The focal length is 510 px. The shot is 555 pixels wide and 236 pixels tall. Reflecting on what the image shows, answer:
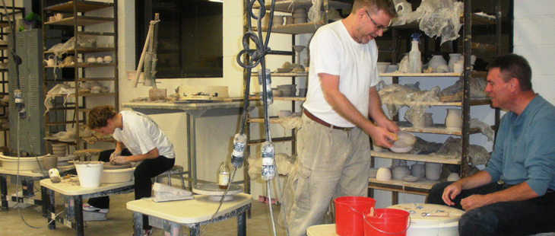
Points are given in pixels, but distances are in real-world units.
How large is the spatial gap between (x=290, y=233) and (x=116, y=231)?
6.63ft

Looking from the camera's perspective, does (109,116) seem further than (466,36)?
Yes

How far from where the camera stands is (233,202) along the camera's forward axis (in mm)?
2750

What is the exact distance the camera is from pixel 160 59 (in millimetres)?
6047

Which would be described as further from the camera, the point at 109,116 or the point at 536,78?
the point at 109,116

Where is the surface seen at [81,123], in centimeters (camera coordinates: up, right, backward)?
(-8, -269, -699)

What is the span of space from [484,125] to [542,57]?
1.85 ft

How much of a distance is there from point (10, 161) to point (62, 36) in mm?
3749

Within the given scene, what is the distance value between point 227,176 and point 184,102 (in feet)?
5.57

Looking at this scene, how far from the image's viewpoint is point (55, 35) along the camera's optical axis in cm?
703

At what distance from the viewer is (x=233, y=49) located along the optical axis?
16.5ft

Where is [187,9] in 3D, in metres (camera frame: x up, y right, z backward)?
(1.21, -1.01, -5.68)

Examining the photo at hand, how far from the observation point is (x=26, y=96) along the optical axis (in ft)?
22.9

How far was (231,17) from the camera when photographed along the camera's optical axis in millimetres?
5016

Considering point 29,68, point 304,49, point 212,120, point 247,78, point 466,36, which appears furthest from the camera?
point 29,68

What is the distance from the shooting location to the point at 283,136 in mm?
4723

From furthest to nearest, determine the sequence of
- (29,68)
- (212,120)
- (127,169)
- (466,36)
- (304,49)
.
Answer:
1. (29,68)
2. (212,120)
3. (304,49)
4. (127,169)
5. (466,36)

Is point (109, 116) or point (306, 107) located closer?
point (306, 107)

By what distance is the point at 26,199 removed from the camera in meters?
4.30

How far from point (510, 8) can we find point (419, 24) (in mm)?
601

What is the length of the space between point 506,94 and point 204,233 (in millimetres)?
2465

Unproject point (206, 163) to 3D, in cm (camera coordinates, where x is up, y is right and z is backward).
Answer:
(-49, -76, -545)

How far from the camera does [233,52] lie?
504cm
